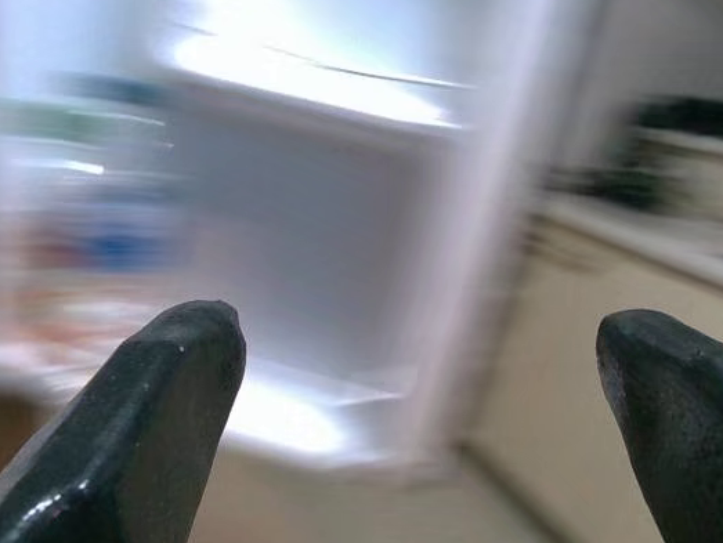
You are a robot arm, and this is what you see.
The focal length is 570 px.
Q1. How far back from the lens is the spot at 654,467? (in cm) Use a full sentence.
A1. The spot at 654,467 sits 8.1 centimeters from the camera.

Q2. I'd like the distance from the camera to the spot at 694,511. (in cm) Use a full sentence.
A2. Seen from the camera, the spot at 694,511 lies at a depth of 7.2 centimeters.

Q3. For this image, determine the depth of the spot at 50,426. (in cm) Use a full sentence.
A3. The z-distance from the camera to the spot at 50,426 is 6.3 centimeters.

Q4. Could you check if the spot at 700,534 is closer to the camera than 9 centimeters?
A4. yes

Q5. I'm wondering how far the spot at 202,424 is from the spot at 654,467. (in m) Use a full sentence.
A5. The straight-line distance between the spot at 654,467 and the spot at 202,424 is 0.066 meters.

